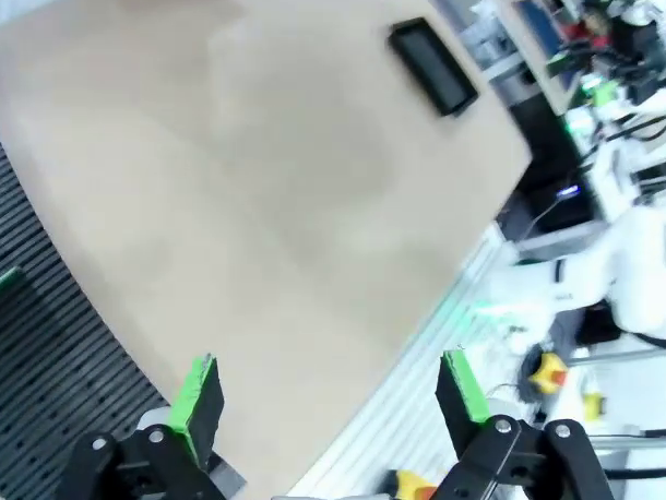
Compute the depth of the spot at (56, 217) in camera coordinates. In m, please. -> 0.287 meters
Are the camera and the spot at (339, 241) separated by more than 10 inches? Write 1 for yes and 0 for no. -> 1
